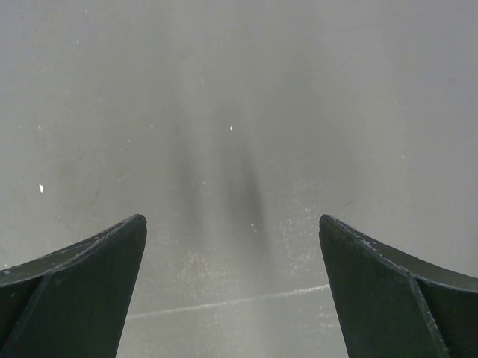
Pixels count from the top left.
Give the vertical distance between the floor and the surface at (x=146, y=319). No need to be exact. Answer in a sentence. Measured up from the floor, the surface at (x=146, y=319) is at 0 mm.
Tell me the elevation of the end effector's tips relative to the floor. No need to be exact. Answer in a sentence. To bring its tips level with the floor, the hand must descend 97 mm.
